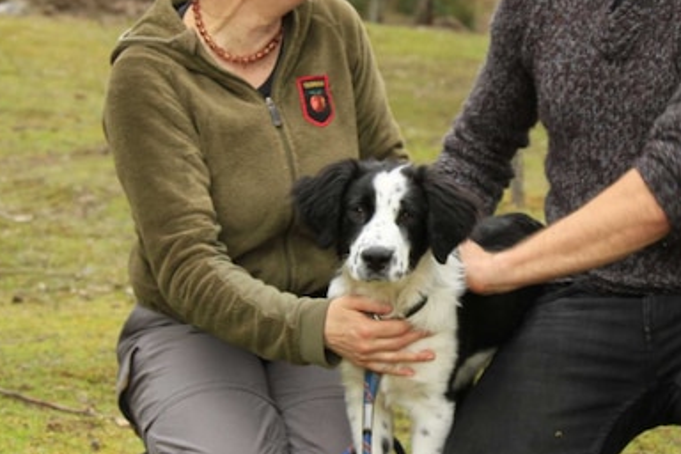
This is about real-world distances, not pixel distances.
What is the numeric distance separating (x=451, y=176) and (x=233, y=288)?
67 centimetres

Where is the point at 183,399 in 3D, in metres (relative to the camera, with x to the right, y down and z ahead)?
(-0.43, 0.47, 4.52)

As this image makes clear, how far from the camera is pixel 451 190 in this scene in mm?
3896

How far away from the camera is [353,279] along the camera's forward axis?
4.01 m

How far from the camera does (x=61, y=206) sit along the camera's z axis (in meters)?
10.3

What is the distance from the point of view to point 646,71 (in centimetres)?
403

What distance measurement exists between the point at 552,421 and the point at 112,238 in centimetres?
576

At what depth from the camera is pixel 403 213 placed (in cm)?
388

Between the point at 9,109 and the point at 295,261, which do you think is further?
the point at 9,109

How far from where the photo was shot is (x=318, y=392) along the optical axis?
474 centimetres

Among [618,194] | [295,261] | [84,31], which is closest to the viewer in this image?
[618,194]

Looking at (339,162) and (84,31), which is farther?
(84,31)

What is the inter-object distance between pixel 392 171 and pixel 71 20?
15.6 metres

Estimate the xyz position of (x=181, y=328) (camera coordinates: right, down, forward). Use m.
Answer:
(-0.45, 0.29, 4.68)

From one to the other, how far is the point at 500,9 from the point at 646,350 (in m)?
1.04

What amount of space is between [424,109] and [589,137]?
452 inches

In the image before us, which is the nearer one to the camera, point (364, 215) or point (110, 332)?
point (364, 215)

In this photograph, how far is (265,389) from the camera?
185 inches

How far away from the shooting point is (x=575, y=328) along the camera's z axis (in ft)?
13.8

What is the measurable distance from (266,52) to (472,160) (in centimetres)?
65

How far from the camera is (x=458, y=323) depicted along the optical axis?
13.7 feet

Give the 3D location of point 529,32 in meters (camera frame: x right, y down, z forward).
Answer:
(0.51, -0.53, 4.39)

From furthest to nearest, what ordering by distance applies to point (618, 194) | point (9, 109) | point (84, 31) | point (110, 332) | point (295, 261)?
point (84, 31) > point (9, 109) > point (110, 332) > point (295, 261) > point (618, 194)
